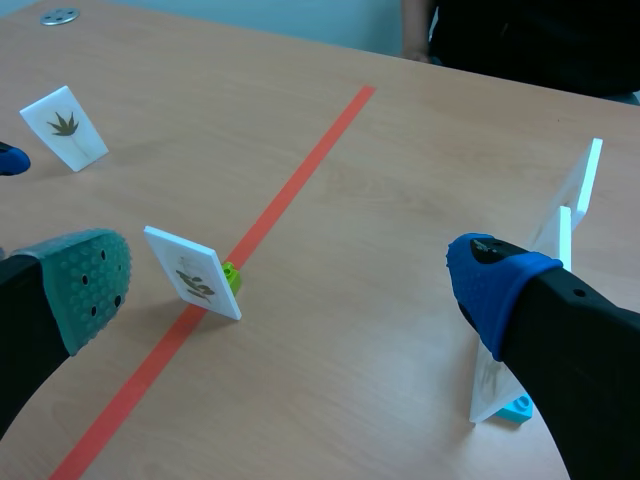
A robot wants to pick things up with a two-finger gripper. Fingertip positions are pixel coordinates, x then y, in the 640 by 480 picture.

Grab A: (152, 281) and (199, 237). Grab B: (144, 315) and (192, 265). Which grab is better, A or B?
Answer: A

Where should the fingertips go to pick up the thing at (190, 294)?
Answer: [[145, 249], [234, 279]]

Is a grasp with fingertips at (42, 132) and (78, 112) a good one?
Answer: No

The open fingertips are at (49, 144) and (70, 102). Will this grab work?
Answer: No

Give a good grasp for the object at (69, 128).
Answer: [[28, 140], [90, 105]]

